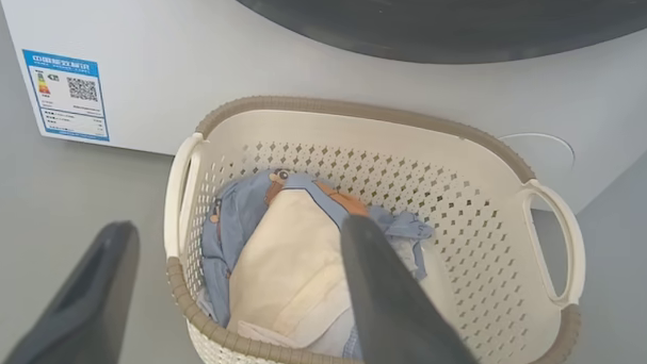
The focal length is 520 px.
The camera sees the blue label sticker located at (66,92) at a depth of 44.0 cm.
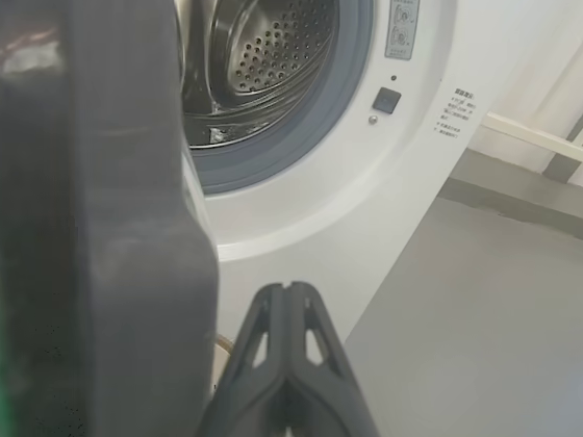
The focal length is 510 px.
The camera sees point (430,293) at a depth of 103.8 cm.
